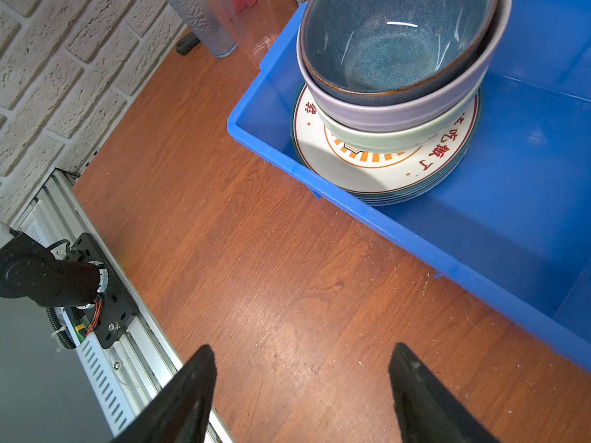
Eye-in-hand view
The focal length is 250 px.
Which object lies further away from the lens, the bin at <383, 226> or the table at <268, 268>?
The table

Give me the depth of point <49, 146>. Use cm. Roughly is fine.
54 centimeters

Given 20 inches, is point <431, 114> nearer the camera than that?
Yes

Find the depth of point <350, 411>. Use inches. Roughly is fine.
10 inches

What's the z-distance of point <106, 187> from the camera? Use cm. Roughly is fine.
49 centimeters

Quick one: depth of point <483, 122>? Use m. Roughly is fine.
0.27 meters

